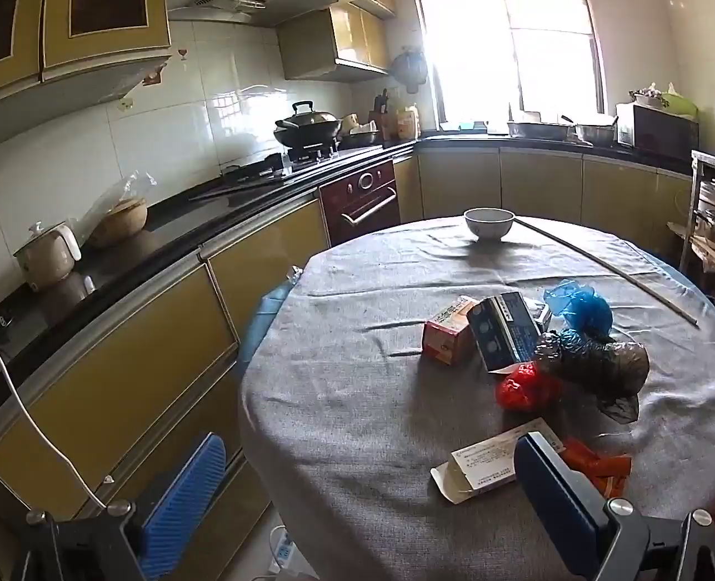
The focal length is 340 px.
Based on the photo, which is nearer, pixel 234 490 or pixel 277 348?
pixel 277 348

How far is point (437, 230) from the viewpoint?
835mm

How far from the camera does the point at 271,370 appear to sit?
438mm

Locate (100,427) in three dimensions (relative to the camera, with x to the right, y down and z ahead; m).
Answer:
(-0.422, 0.204, 0.404)

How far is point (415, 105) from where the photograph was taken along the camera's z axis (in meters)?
2.044

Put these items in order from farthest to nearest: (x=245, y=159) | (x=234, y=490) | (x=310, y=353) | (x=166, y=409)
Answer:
(x=245, y=159)
(x=234, y=490)
(x=166, y=409)
(x=310, y=353)

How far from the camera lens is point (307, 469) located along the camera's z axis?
290 millimetres

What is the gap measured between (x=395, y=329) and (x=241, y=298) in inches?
14.99

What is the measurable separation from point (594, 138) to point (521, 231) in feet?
4.486

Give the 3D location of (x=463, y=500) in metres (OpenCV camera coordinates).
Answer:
(0.089, 0.173, 0.236)

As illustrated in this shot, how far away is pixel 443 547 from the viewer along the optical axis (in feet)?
0.661

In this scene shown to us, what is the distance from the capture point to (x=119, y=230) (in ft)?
2.380

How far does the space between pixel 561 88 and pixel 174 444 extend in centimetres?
258.5

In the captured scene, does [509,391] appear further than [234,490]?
No

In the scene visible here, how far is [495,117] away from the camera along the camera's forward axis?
1.931m

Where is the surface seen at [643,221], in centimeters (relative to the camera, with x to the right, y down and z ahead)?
(142.0, -41.0, 125.0)

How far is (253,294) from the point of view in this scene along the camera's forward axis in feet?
2.420

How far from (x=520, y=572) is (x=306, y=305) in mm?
498

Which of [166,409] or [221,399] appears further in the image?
[221,399]

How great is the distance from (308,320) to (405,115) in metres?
1.915

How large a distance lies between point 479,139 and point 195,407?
5.427 ft

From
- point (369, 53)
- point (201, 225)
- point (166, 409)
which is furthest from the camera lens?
point (369, 53)

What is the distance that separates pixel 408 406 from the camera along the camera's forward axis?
348mm
